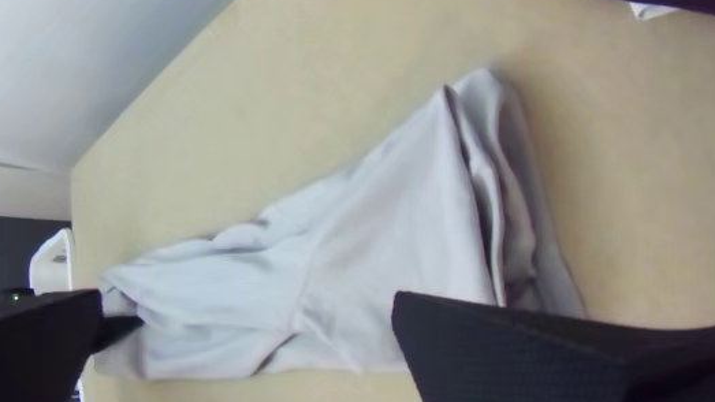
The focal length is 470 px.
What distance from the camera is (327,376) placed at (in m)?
0.392

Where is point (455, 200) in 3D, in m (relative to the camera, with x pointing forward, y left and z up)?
(0.272, -0.058, 0.000)

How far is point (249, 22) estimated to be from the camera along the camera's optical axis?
497 millimetres

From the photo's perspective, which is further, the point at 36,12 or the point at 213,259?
the point at 36,12

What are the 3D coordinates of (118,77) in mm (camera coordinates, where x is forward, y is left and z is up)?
(803, 456, 243)

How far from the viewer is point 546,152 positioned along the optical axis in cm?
29.0

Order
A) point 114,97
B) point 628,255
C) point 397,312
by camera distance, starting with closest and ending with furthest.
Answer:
1. point 397,312
2. point 628,255
3. point 114,97

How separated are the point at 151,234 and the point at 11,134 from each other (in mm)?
628

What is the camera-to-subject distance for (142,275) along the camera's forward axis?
1.878ft

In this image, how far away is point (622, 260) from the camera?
0.253m

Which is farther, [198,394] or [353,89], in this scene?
[198,394]

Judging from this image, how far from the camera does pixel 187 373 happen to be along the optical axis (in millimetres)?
516

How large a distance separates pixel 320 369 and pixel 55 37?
680 millimetres

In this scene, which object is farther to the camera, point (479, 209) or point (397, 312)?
point (479, 209)

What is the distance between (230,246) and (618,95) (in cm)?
39.5

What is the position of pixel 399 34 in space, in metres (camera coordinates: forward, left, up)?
(0.367, -0.039, 0.134)

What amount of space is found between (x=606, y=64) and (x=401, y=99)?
16.4 cm

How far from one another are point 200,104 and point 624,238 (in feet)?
1.583

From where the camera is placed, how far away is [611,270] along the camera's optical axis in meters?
0.257

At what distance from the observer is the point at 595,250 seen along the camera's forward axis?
265 millimetres

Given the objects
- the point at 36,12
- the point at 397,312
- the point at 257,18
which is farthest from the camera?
the point at 36,12

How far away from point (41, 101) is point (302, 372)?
0.809m

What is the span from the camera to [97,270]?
2.403 feet
